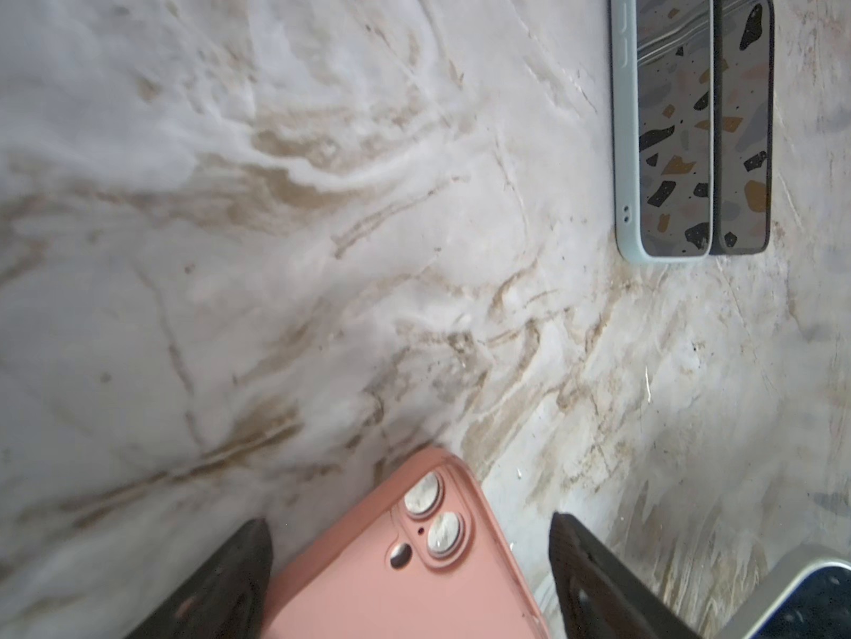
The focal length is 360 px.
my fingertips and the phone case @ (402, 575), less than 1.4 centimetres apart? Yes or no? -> no
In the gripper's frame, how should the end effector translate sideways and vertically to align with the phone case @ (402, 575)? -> left by 0.1 centimetres / down by 3.0 centimetres
